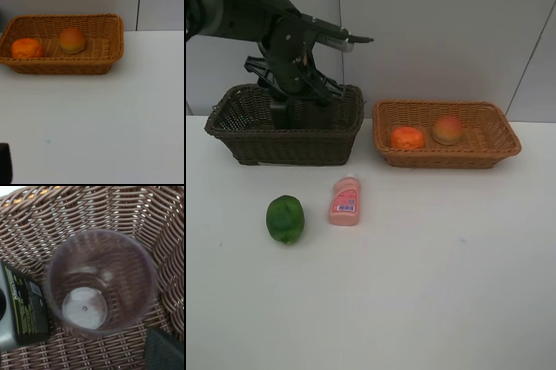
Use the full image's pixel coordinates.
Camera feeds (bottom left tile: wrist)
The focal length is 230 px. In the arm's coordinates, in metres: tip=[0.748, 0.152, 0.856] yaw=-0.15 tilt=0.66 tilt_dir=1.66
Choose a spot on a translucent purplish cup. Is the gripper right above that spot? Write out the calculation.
Translucent purplish cup: at (101, 282)
Spot straight below the gripper: (91, 335)
Error right in the picture ≈ 0.014 m
Error up in the picture ≈ 0.056 m
Picture right, in the arm's axes = (cos(yaw), sin(yaw)) = (cos(-0.15), sin(-0.15)) = (0.989, -0.149)
Picture up, in the arm's axes = (-sin(yaw), cos(yaw)) = (0.149, 0.989)
Move = error right × picture right + error up × picture up = 0.014 × (0.989, -0.149) + 0.056 × (0.149, 0.989) = (0.022, 0.053) m
Target = tip + move = (0.748, 0.152) + (0.022, 0.053) = (0.770, 0.205) m
Distance to move = √(0.022² + 0.053²) = 0.057 m
Lined up (within 0.02 m)? 0.057 ≥ 0.02, so no
